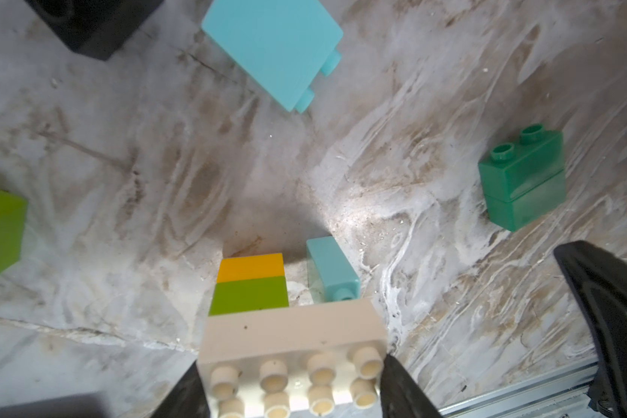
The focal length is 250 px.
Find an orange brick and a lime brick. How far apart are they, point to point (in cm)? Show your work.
Orange brick: at (251, 267), depth ≈ 12.0 cm
Lime brick: at (249, 294), depth ≈ 10.5 cm
Gap in the image plane ≈ 0.8 cm
Depth gap = 12.0 − 10.5 = 1.5 cm
Distance = √(gap in the image plane² + depth gap²) = √(0.8² + 1.5²) = 1.7 cm
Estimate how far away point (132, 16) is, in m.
0.083
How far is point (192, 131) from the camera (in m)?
0.107
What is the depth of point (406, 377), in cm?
8.1
